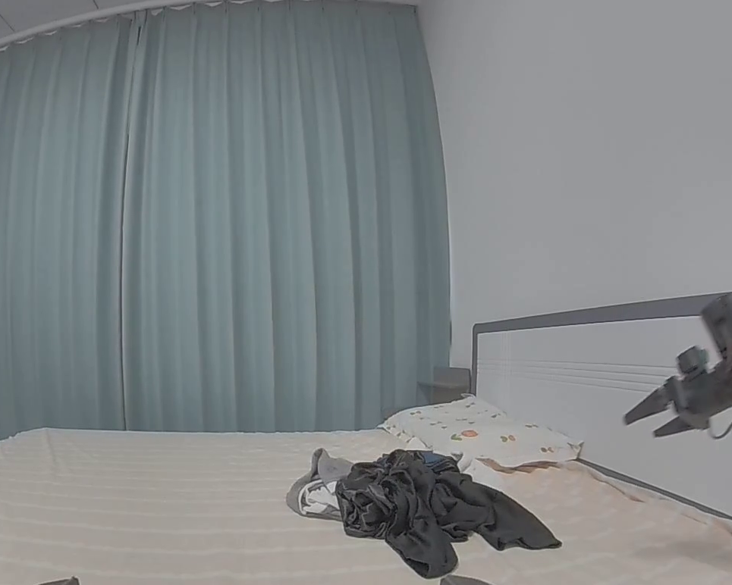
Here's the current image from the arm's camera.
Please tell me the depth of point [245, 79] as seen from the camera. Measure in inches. 82.3 in
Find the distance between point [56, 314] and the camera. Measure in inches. 64.9 in
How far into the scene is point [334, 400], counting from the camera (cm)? 192.4 cm
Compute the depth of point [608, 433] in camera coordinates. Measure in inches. 38.6 in
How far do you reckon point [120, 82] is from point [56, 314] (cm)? 139.6 cm
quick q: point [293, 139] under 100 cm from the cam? nope
